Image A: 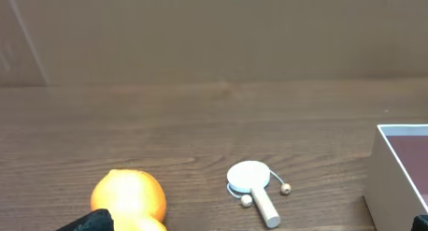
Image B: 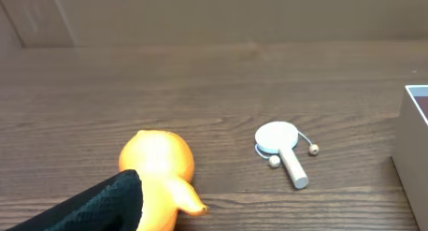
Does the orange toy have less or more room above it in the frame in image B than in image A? less
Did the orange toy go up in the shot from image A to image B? yes
